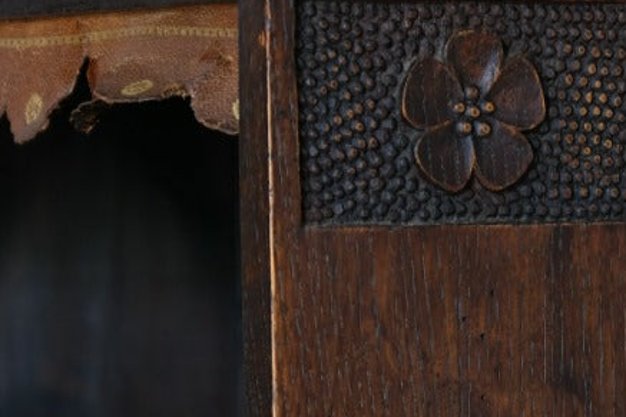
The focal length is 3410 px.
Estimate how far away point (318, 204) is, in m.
1.149
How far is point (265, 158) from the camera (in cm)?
114.2
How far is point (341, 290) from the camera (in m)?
1.152
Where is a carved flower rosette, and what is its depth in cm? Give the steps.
Location: (473, 112)
Edges: (461, 189), (474, 32)
Size in the image = √((474 − 461)² + (189 − 32)²) = 158 px
Real size ≈ 5.4 cm
Distance = focal length × real size ÷ size in the image = 3410 × 5.4 ÷ 158 = 116.5 cm
